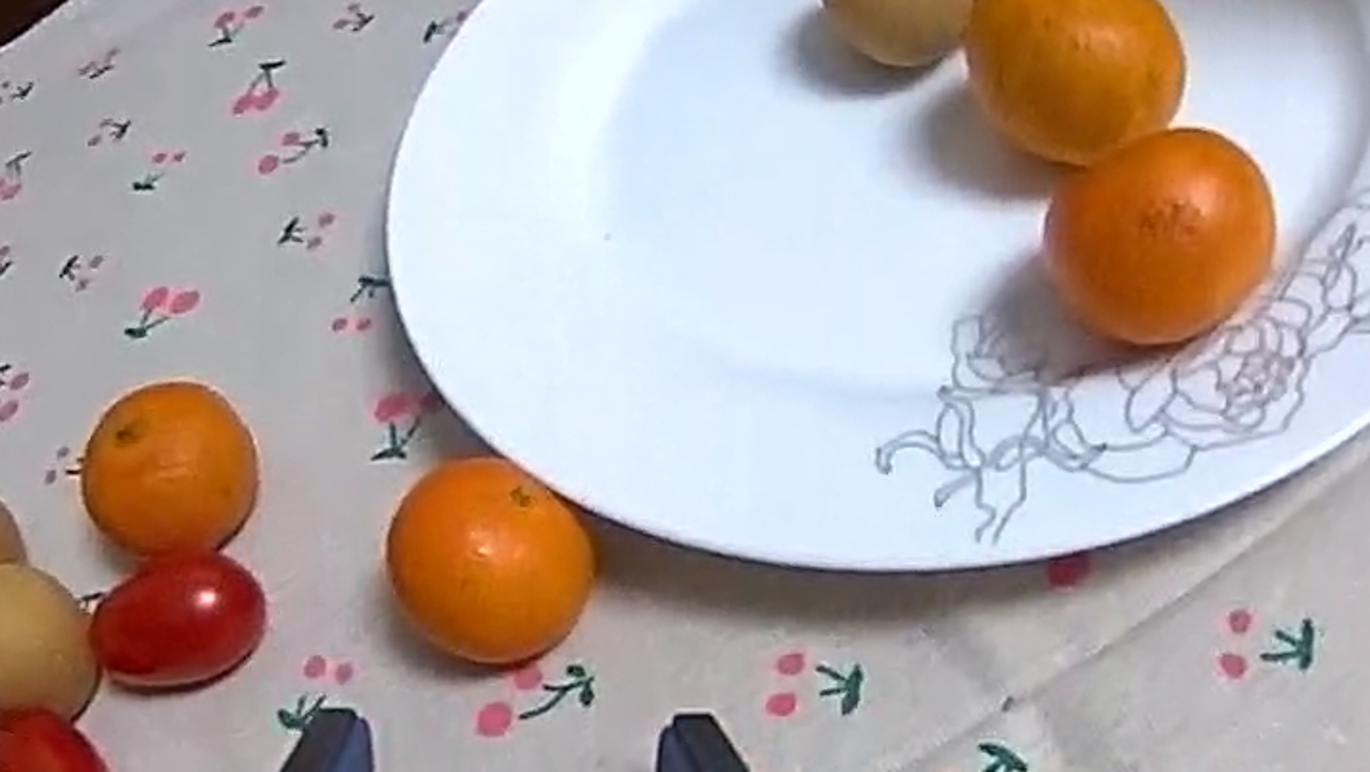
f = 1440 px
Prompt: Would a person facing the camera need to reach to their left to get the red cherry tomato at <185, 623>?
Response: No.

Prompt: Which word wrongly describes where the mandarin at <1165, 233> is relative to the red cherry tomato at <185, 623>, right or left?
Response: Left.

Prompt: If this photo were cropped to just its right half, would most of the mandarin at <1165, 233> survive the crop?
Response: Yes.

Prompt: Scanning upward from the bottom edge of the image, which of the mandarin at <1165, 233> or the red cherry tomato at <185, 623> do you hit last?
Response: The mandarin.

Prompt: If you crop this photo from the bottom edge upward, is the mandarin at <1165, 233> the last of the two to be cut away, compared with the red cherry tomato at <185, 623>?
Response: Yes.

